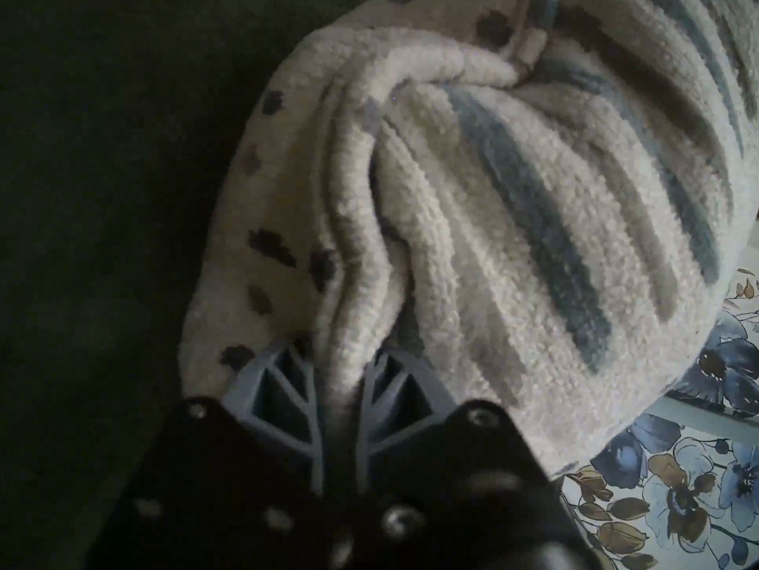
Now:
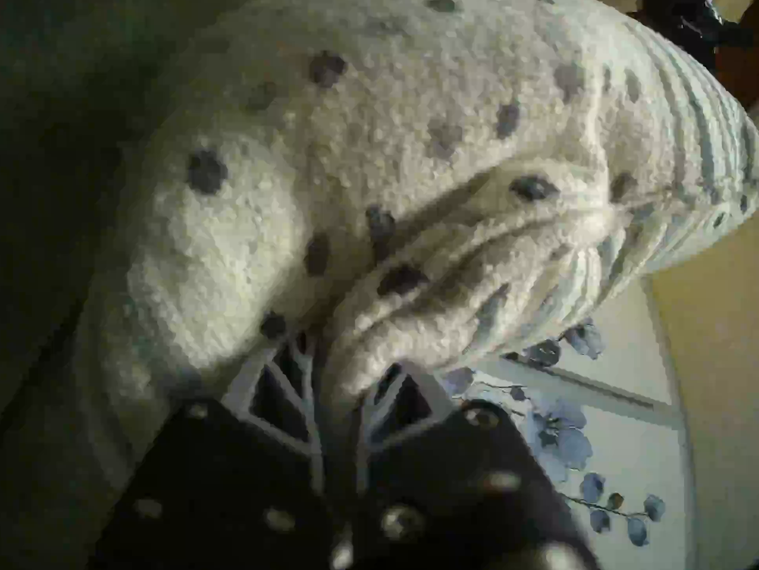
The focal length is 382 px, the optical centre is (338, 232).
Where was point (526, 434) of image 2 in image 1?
[724, 485]
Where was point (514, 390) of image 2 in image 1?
[719, 443]
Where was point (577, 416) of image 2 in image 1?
out of view
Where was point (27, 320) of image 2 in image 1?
hidden
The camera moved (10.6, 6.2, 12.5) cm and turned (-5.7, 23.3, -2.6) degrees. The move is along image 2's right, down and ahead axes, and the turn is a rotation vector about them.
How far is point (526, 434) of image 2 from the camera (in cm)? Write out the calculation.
In image 1: (724, 485)
Lens distortion: too large to triangulate
Estimated depth ≈ 101.6 cm
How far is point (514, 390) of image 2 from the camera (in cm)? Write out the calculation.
In image 1: (719, 443)
Lens distortion: too large to triangulate
Estimated depth ≈ 110.1 cm
